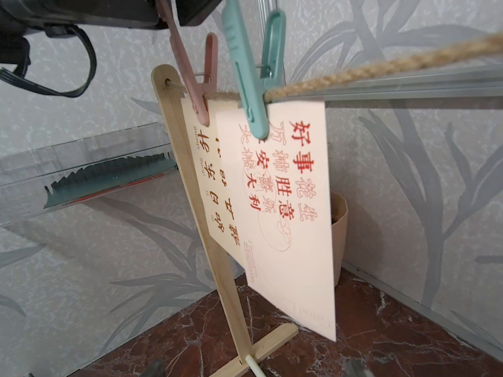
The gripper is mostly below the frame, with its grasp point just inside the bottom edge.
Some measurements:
How much approach distance remains between the fingertips and the teal clothespeg located at x=252, y=85 in millimeters? Roughly is fine. Number only. 93
What move in the plane normal to the approach direction makes the tool tip face the teal clothespeg located at x=252, y=85 head-on in millimeters? Roughly is fine. Number only. Positive means left and up. 2, 86
How far to go forward till I'm level with the pink clothespeg located at x=198, y=90 in millimeters? Roughly is fine. Number only. 155
